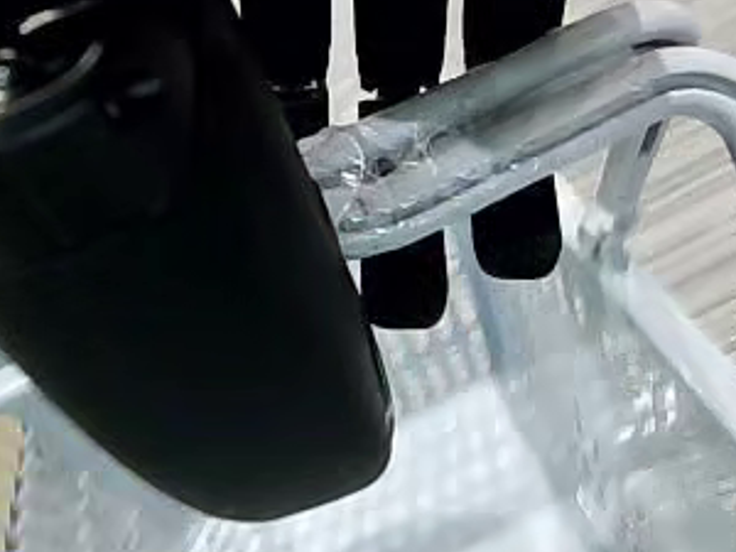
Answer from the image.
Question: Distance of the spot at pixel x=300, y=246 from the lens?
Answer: 7.0 cm.

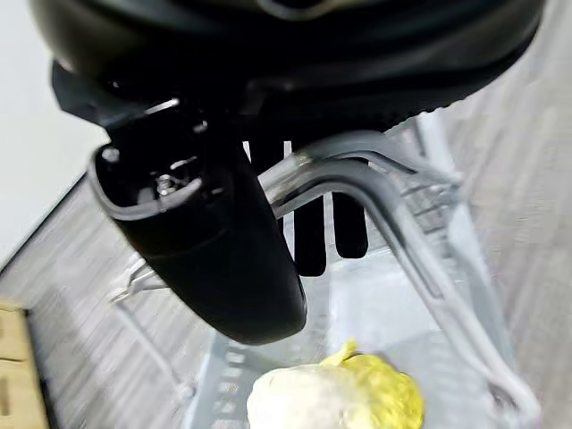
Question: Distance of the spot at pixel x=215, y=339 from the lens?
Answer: 28.5 cm.

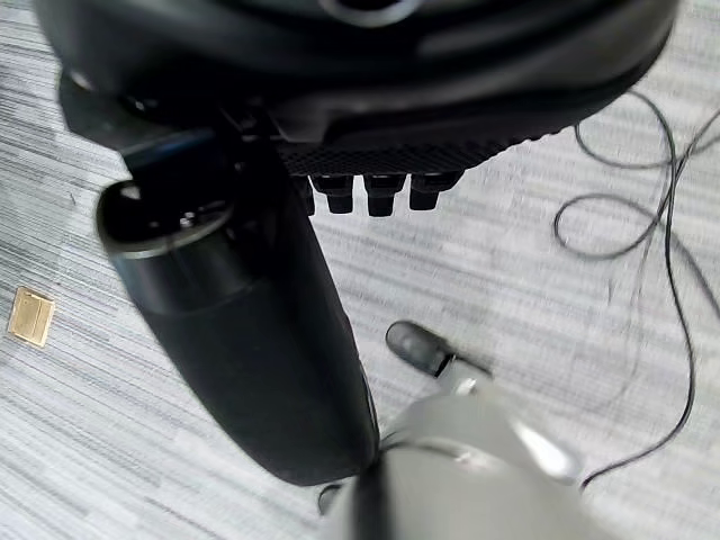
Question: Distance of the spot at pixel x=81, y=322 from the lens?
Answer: 80.2 cm.

